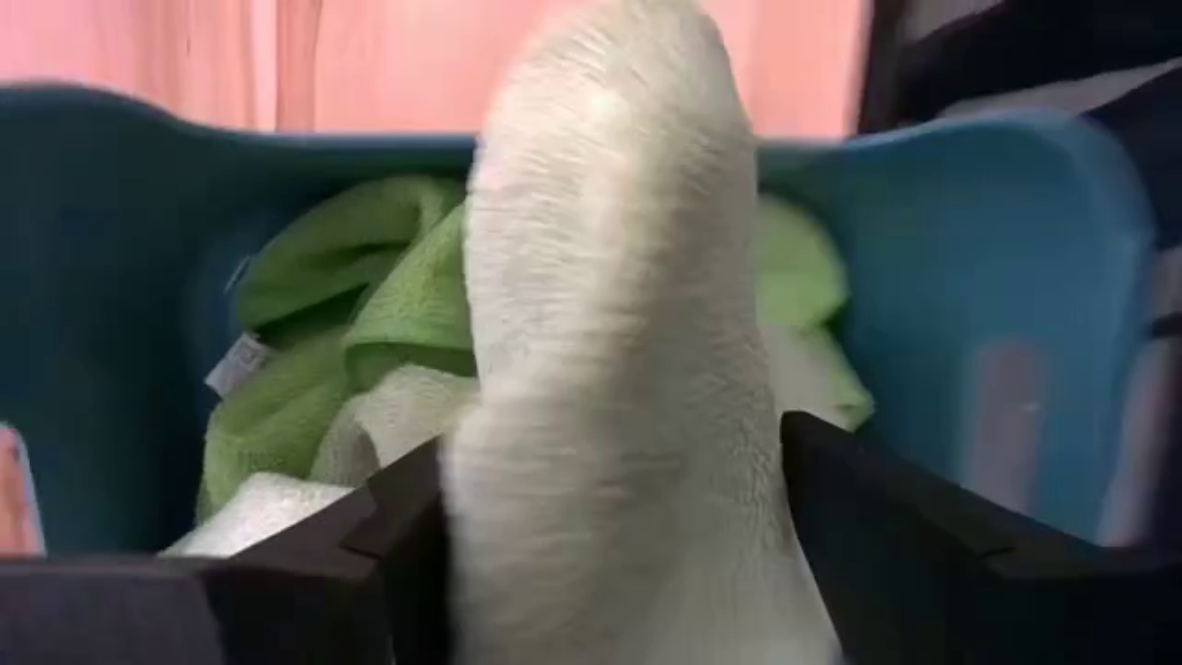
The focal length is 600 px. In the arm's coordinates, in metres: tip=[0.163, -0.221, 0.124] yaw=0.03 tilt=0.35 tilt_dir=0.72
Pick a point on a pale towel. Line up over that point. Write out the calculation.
Pale towel: pixel (619, 333)
Going straight down, the gripper lands at: (650, 441)
Gap right in the image ≈ -0.015 m
Gap up in the image ≈ 0.024 m
Image right, in the arm's axes = (cos(yaw), sin(yaw)) = (cos(0.03), sin(0.03)) = (1.000, 0.030)
Image up, in the arm's axes = (-sin(yaw), cos(yaw)) = (-0.030, 1.000)
Move = gap right × image right + gap up × image up = -0.015 × (1.000, 0.030) + 0.024 × (-0.030, 1.000) = (-0.016, 0.024) m
Target = tip + move = (0.163, -0.221) + (-0.016, 0.024) = (0.147, -0.197) m
Length of the move = √((-0.016)² + 0.024²) = 0.029 m
Already lined up (within 0.02 m)? 0.029 ≥ 0.02, so no
